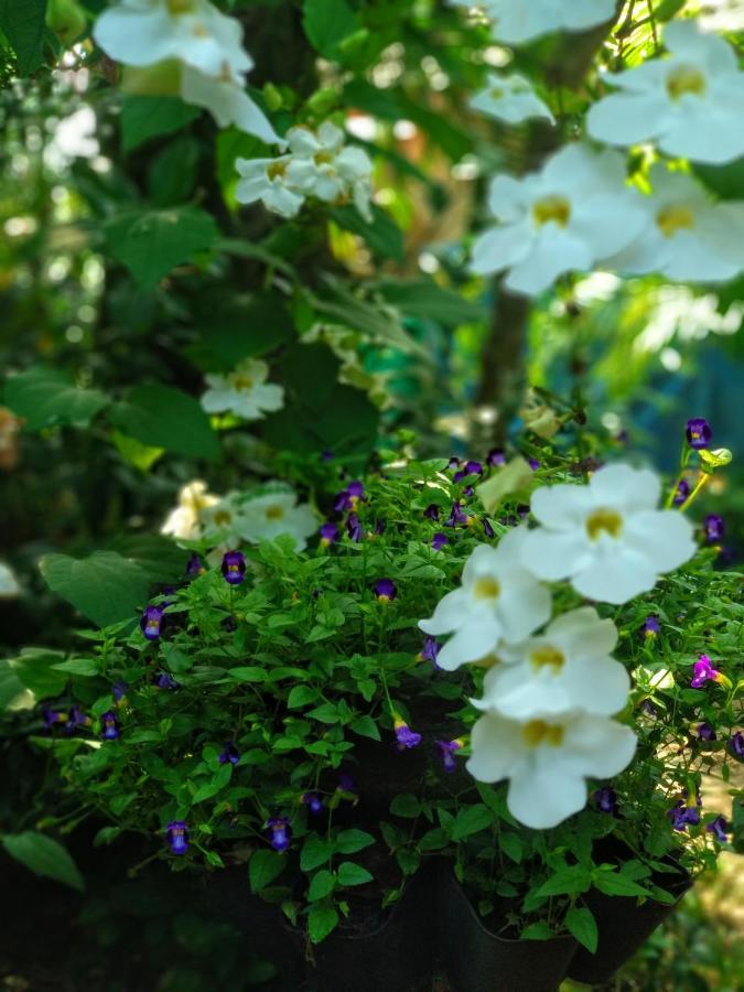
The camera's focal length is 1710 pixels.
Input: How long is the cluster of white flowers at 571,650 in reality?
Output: 15.5 cm
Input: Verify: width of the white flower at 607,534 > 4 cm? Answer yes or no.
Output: yes
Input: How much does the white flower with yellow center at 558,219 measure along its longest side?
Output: 7.5 cm
